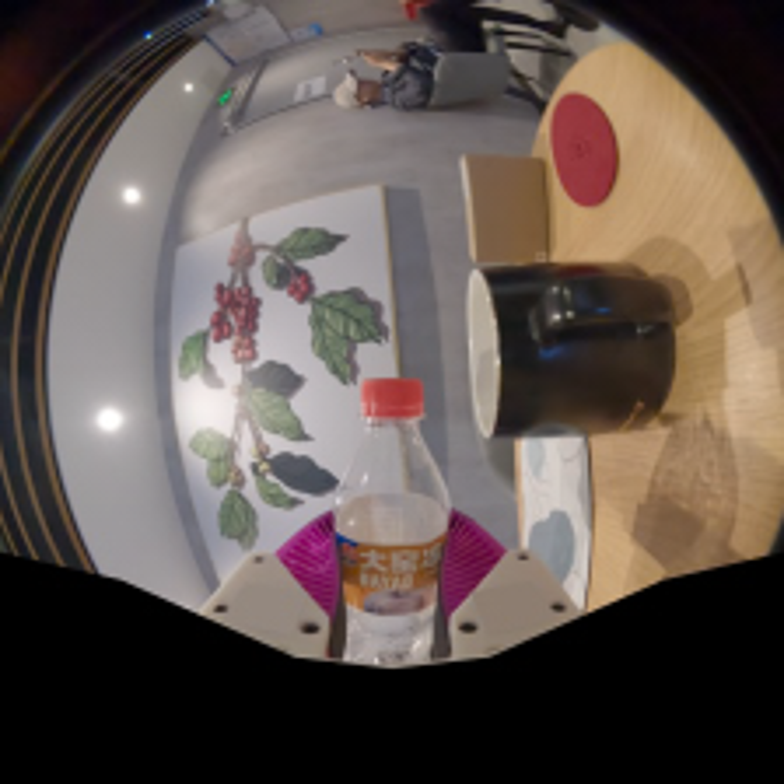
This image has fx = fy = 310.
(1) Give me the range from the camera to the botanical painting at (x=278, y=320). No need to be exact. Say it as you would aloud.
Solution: one thousand two hundred eleven millimetres
